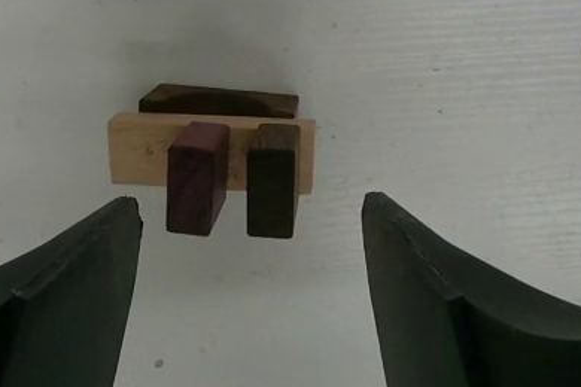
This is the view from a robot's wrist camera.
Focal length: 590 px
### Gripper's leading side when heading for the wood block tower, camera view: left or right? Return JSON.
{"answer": "left"}

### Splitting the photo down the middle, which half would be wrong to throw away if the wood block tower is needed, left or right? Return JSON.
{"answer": "left"}

